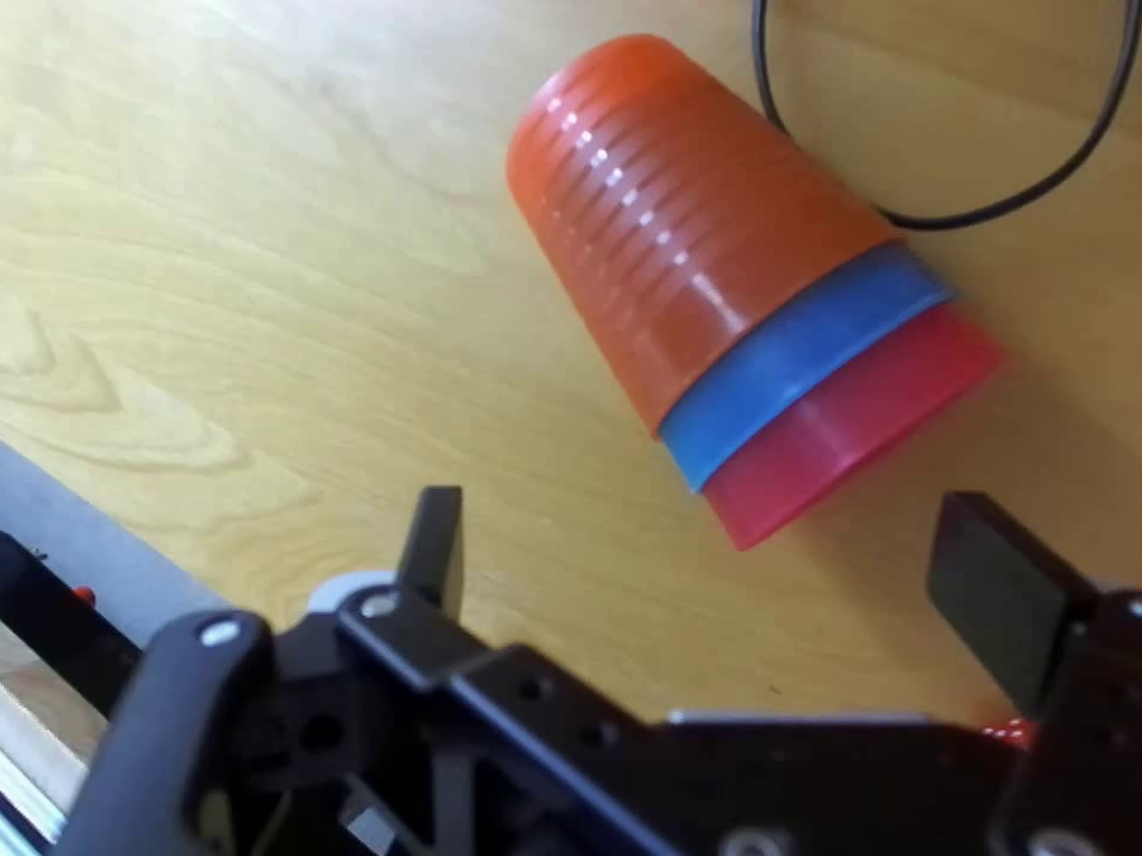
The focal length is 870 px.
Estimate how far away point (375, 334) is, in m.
0.30
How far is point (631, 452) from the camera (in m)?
0.27
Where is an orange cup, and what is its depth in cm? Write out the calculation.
Position in the image: (694, 221)
Edges: (564, 286), (765, 123)
Size in pixels = √((765 − 564)² + (286 − 123)²) = 259 px
Physical size ≈ 6.0 cm
Depth = focal length × physical size ÷ size in pixels = 870 × 6.0 ÷ 259 = 20.2 cm
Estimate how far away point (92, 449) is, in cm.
36.6
